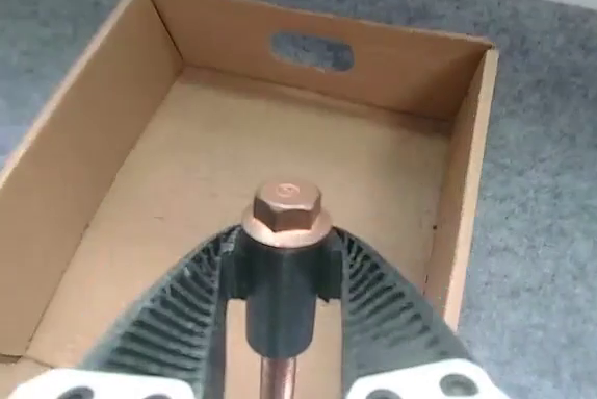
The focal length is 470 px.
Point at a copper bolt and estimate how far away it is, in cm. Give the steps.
Location: (285, 217)
Edge pixels: (243, 214), (327, 214)
Size in pixels = 327 - 243 = 84 px
Physical size: about 2.0 cm
Depth = focal length * physical size / size in pixels = 470 * 2.0 / 84 = 11.2 cm
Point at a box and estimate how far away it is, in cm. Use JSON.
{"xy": [185, 107], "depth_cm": 29.4}
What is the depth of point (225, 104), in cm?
29.4
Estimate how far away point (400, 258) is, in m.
0.241
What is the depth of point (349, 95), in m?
0.285
